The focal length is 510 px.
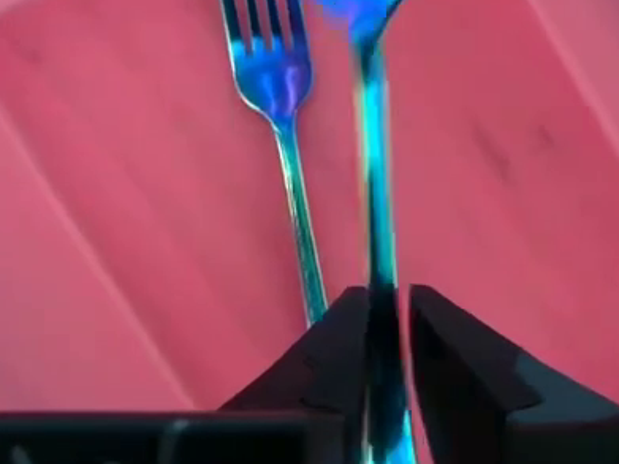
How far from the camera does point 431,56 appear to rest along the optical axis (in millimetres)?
167

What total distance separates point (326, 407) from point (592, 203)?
149 mm

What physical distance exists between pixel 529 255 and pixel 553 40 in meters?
0.074

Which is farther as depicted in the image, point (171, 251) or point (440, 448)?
point (171, 251)

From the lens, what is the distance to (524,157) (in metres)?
0.169

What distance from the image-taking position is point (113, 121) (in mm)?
164

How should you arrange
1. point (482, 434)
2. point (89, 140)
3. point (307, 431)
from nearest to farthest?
1. point (307, 431)
2. point (482, 434)
3. point (89, 140)

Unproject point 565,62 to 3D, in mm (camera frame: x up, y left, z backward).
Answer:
(58, -88, -167)

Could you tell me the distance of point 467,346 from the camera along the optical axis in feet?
0.245

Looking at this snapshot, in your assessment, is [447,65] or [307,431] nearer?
[307,431]

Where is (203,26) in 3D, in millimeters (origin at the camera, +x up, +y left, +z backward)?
(66, 34, -165)

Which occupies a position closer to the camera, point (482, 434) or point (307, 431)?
point (307, 431)

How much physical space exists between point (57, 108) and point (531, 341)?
0.171 meters

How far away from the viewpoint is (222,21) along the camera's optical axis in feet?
0.540

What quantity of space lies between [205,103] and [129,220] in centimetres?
4.4

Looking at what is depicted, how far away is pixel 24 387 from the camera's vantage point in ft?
0.538

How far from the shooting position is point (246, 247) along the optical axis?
16.6 cm

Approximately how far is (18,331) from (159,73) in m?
0.091

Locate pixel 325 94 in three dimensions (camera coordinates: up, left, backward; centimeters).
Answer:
(4.5, -0.5, -16.6)

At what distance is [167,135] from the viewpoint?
0.165 m

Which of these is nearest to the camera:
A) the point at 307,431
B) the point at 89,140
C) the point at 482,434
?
the point at 307,431

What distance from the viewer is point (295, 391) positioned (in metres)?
0.063

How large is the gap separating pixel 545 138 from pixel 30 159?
0.167 meters
